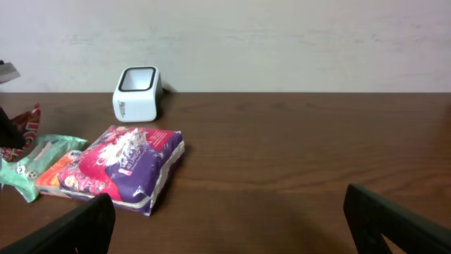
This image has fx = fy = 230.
Exercise: find the lateral displacement from the fingertips to the purple pack. [cm]
=> Left 12.2 centimeters.
Compute the distance along the gripper's forward axis from the finger tips to the purple pack. [cm]
=> Roughly 16.0 centimeters.
